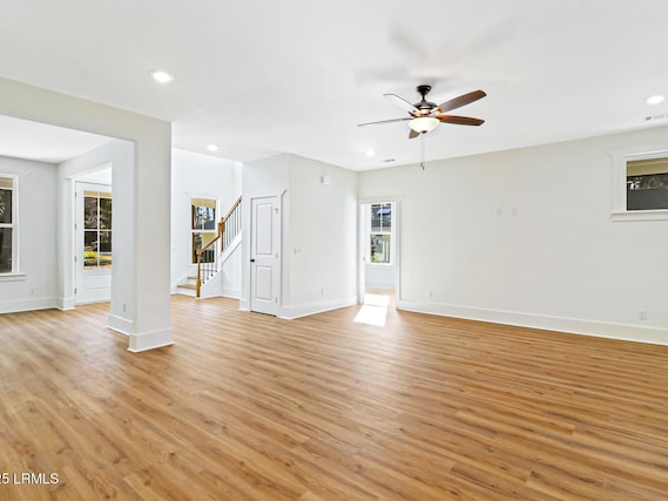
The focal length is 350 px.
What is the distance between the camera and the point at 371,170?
7.40m

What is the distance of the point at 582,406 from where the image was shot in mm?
2788

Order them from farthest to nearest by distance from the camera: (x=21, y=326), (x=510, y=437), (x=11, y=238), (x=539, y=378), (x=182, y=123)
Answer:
(x=11, y=238)
(x=21, y=326)
(x=182, y=123)
(x=539, y=378)
(x=510, y=437)

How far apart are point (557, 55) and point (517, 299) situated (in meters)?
3.83

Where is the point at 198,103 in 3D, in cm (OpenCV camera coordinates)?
(-147, -160, 387)

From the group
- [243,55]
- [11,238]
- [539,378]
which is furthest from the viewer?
[11,238]

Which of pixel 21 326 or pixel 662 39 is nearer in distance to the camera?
pixel 662 39

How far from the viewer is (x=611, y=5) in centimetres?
221

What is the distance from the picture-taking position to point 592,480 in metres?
1.92

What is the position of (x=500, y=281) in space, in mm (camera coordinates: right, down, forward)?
(2768, 505, 5764)

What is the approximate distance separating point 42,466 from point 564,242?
6.16 metres

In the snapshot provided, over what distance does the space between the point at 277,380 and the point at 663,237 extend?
5.17 metres

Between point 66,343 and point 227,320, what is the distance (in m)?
2.10

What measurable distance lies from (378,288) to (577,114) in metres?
6.51

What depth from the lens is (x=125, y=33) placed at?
2577 millimetres

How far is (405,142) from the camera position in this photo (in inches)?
209

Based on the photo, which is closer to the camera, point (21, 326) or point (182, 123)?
point (182, 123)

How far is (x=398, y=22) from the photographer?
244 cm

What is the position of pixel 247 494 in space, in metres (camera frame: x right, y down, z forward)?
(-0.45, 1.26, 1.82)

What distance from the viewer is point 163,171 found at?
4416 mm

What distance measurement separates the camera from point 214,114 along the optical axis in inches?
165

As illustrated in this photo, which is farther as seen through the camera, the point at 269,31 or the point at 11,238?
the point at 11,238

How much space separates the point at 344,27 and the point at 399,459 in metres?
2.89
